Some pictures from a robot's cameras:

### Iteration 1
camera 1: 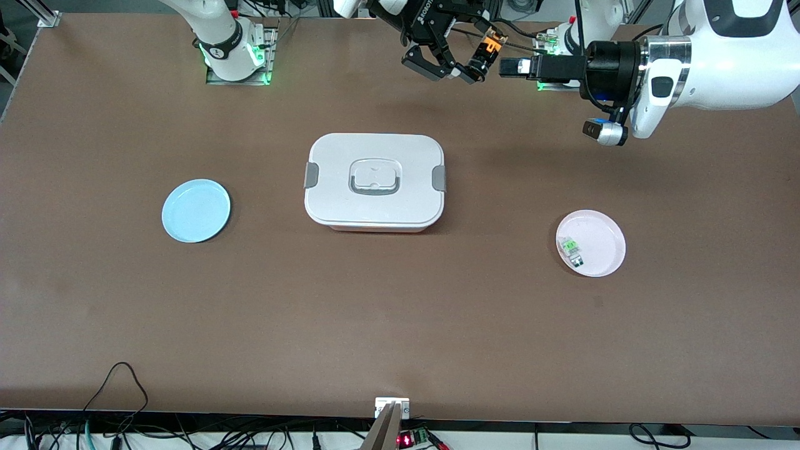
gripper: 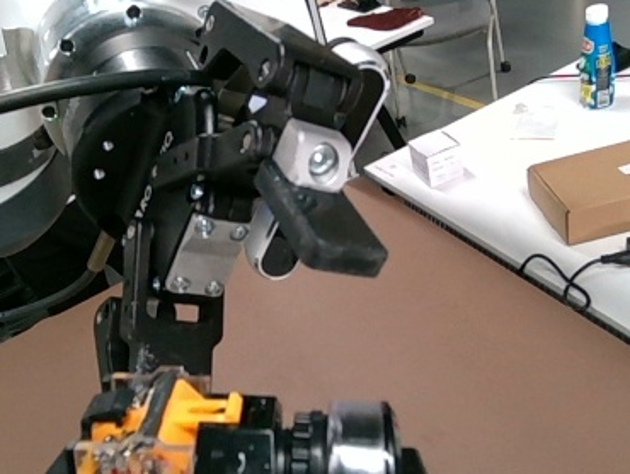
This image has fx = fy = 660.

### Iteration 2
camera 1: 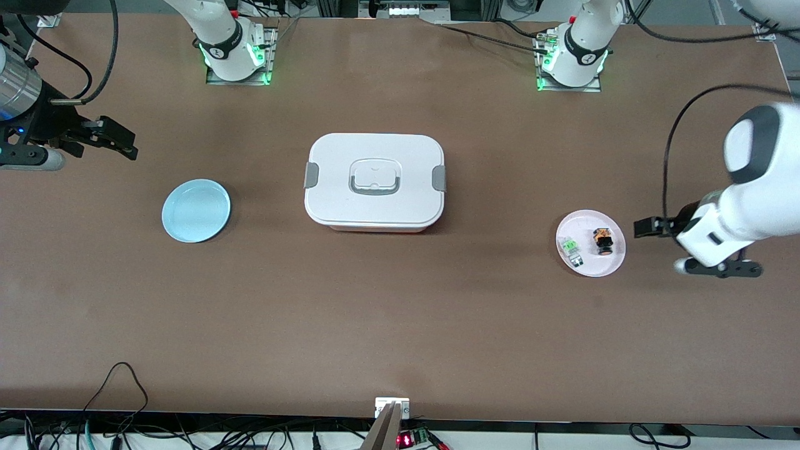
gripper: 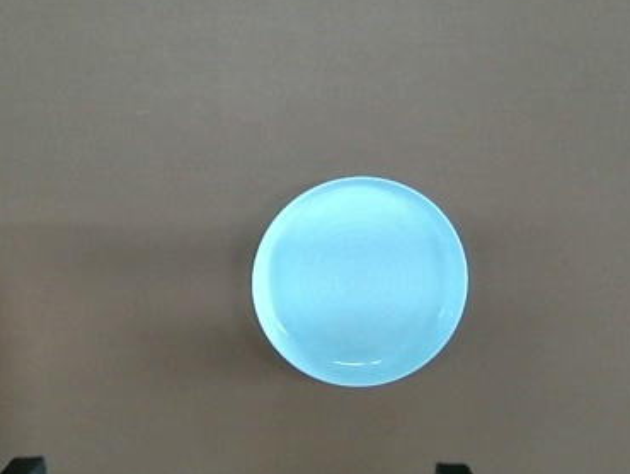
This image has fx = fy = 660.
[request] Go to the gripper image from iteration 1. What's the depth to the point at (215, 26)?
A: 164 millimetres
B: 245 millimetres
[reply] B
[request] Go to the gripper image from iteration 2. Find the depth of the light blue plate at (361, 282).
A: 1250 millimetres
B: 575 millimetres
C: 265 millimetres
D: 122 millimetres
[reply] B
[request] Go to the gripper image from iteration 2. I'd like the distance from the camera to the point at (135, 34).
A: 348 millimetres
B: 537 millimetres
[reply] B
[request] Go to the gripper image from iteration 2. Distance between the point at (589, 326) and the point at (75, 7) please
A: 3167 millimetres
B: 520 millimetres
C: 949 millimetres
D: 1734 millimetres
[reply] B
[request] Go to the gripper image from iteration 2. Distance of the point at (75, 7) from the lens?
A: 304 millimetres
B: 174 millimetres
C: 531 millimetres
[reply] C
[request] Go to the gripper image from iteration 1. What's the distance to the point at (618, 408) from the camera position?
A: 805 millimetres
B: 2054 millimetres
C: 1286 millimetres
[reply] A
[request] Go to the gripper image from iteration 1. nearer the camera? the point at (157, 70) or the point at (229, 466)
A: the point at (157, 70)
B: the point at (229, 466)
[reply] B
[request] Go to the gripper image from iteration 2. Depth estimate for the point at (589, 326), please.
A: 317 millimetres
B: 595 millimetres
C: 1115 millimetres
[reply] B
